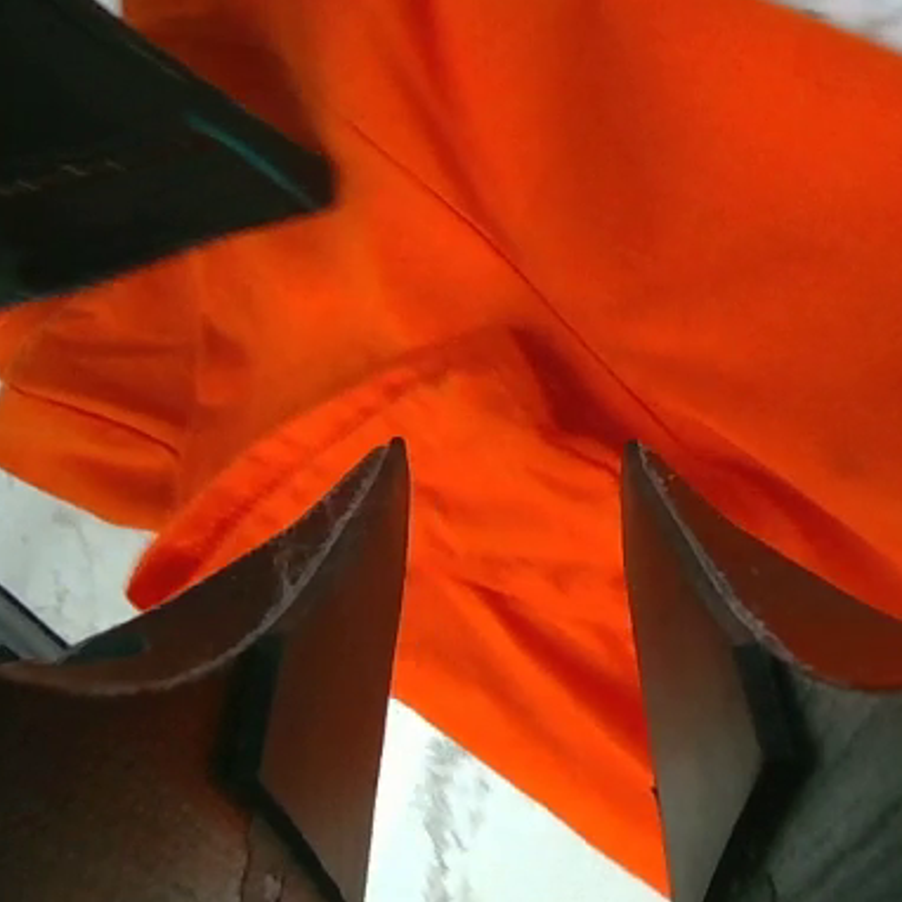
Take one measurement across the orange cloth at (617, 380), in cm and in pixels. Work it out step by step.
True span ≈ 20.3 cm
Opposite edges: (460, 737), (783, 8)
Span in pixels = √((783 - 460)² + (737 - 8)²) = 797 px
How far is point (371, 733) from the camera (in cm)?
11.1
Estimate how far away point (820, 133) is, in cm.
19.5
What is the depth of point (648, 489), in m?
0.121
